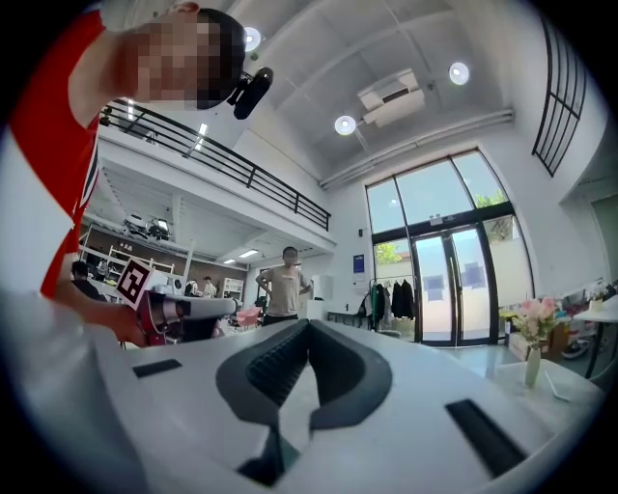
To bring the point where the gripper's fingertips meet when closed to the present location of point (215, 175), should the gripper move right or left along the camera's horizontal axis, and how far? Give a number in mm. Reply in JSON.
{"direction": "left", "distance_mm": 1622}

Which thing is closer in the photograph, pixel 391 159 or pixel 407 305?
pixel 407 305

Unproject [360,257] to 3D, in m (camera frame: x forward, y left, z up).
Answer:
(3.446, -1.214, -0.282)

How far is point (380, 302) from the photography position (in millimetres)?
2654

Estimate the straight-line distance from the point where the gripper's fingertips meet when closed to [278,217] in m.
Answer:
3.021

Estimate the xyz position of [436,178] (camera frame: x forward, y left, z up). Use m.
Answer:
(2.790, -3.172, 1.708)

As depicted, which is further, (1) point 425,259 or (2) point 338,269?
(2) point 338,269

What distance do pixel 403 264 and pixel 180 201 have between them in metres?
4.827

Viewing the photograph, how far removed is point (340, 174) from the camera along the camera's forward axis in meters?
4.130

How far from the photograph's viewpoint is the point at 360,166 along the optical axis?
12.476 ft

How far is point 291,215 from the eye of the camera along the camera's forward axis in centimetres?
317.5

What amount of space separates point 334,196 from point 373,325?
3863 mm

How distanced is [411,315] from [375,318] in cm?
70.9

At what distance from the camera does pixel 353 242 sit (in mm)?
3689

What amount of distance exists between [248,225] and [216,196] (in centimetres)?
114.8

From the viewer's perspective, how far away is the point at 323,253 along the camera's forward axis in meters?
4.282

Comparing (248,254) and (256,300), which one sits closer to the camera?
(248,254)

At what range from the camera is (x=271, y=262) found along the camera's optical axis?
5826mm

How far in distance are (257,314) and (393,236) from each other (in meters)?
4.567

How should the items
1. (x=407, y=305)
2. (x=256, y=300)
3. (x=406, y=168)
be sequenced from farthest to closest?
(x=256, y=300) → (x=406, y=168) → (x=407, y=305)

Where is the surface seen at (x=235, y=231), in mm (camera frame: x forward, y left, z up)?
(3473, 1945, 373)

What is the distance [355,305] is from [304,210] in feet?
8.615

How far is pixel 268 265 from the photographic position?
5.902 metres

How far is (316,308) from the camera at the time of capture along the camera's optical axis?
3.389 metres

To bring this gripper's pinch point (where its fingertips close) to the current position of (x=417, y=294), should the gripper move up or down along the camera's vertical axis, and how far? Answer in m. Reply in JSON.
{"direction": "down", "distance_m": 0.953}

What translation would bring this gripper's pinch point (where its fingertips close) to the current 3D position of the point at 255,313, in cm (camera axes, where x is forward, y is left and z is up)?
(415.5, 177.8, -211.7)

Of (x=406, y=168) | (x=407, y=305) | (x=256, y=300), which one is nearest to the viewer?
(x=407, y=305)
